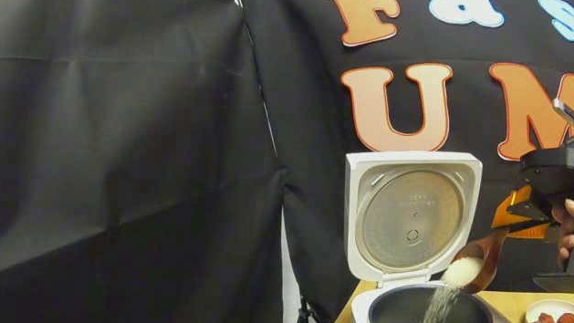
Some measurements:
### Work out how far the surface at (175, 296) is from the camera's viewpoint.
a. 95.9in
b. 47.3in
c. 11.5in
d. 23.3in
d.

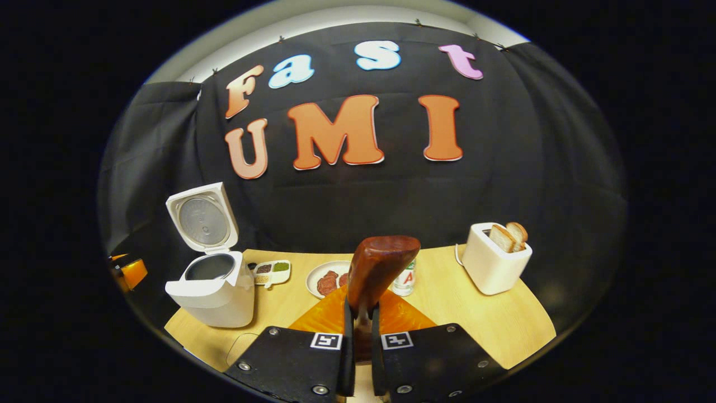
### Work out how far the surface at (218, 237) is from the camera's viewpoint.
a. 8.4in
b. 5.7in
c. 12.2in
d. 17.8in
d.

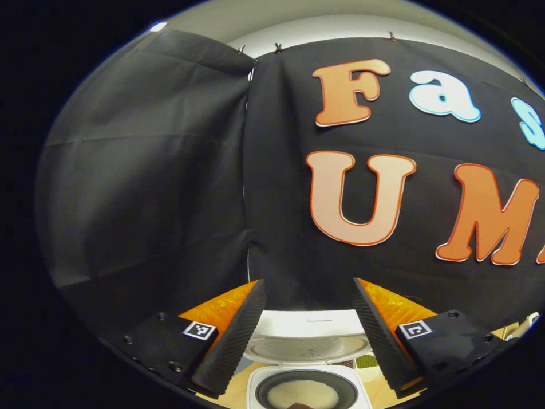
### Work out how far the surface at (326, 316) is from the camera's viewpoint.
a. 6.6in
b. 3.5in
a.

